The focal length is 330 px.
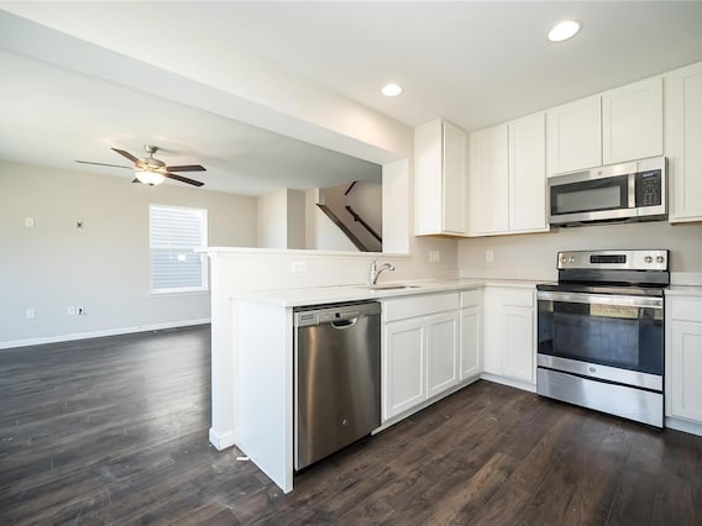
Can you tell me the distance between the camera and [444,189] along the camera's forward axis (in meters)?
3.10

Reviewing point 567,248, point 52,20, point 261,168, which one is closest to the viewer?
point 52,20

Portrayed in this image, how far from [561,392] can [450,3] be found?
2782 mm

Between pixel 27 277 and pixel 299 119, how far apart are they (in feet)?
16.3

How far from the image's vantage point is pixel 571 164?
8.78 feet

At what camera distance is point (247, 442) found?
2.01 m

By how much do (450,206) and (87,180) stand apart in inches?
214

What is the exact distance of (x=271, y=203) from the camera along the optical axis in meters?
6.78

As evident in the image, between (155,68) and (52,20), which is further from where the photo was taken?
(155,68)

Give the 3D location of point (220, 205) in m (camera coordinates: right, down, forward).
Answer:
(-2.55, -1.13, 6.60)

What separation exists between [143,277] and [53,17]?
494 cm

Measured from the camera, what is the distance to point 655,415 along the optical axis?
2.13 meters

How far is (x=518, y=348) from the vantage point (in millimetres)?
2826

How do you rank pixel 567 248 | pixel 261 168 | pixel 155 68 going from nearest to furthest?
pixel 155 68 < pixel 567 248 < pixel 261 168

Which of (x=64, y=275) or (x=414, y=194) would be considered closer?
(x=414, y=194)

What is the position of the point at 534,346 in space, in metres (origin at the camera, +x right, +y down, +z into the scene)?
(1.57, 0.71, 2.72)

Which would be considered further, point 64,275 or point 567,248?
point 64,275

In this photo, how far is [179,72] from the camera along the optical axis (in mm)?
1829

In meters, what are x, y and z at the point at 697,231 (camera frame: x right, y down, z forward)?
(2.64, -0.24, 2.37)

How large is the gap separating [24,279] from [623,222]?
7142 millimetres

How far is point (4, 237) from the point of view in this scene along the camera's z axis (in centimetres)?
465

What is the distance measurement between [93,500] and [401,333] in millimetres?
1851

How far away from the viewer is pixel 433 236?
137 inches
